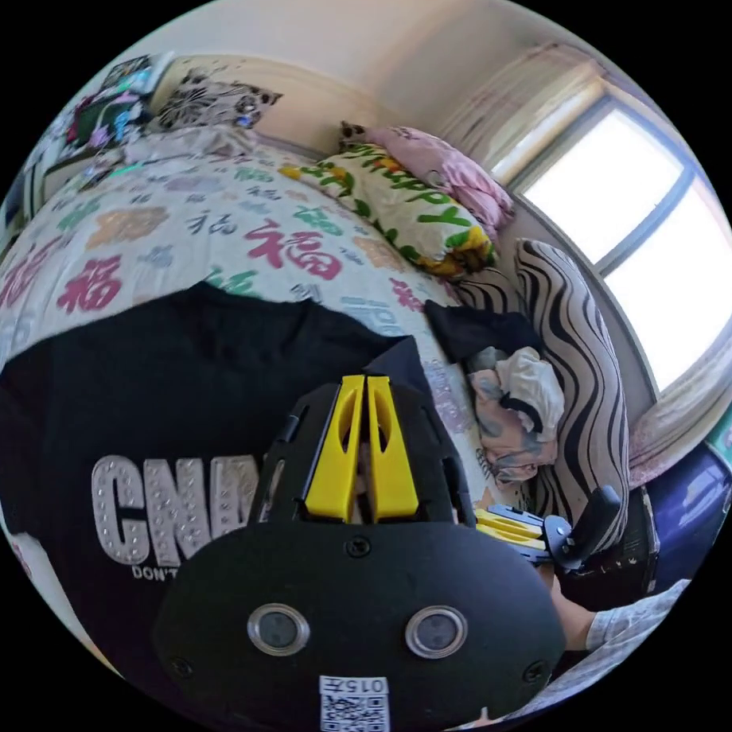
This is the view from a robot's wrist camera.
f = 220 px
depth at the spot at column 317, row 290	448 mm
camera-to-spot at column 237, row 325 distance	305 mm
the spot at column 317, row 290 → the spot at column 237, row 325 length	196 mm
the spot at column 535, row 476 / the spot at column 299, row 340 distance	750 mm
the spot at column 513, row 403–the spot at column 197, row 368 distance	628 mm
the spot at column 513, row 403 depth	473 mm
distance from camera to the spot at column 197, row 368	245 mm
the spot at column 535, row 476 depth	519 mm
